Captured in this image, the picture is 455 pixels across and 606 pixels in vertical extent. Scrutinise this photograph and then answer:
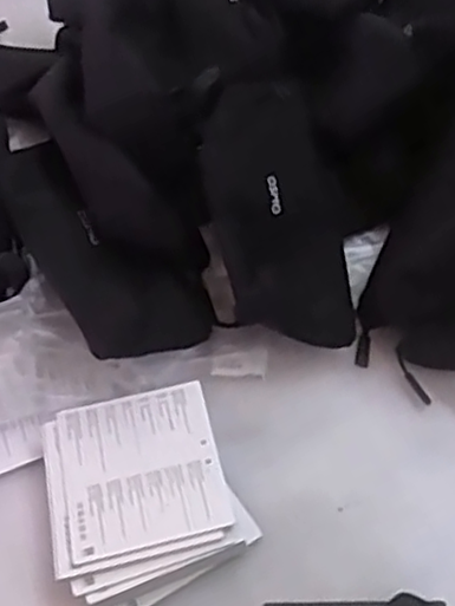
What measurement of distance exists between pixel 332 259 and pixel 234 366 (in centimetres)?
10.3

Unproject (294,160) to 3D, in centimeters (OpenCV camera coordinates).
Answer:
(4.6, -9.7, 54.8)

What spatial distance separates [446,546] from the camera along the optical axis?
1.527 ft

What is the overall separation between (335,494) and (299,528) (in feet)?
0.097

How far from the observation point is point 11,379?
0.502m

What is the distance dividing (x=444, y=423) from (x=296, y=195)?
0.583ft

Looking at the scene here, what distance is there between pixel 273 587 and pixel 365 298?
207mm

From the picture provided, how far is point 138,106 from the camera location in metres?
0.563

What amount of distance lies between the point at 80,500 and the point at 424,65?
0.367 m

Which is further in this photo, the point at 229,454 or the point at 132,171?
the point at 132,171

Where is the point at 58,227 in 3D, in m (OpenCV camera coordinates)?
(-0.112, -0.050, 0.545)

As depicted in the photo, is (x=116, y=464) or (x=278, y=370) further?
(x=278, y=370)

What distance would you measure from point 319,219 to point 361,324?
77 mm

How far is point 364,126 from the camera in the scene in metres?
0.564

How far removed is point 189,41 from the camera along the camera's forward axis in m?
0.649

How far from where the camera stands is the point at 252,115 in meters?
0.549

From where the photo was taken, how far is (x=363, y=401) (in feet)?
1.724

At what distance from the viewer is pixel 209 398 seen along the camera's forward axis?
20.71 inches

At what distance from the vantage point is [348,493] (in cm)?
48.7

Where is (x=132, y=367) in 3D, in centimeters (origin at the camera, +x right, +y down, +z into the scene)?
(-6.1, 4.2, 53.5)
